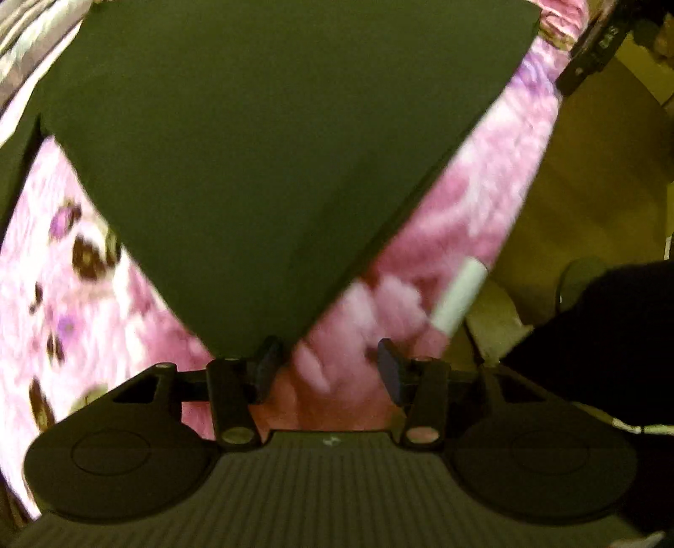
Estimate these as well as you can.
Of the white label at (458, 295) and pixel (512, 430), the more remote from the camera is the white label at (458, 295).
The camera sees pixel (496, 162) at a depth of 18.5 centimeters.
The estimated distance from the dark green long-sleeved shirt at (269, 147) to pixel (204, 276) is 9.1 centimeters.
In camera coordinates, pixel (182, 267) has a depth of 17.9 centimeters.
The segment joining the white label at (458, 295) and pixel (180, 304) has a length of 16.7 centimeters.
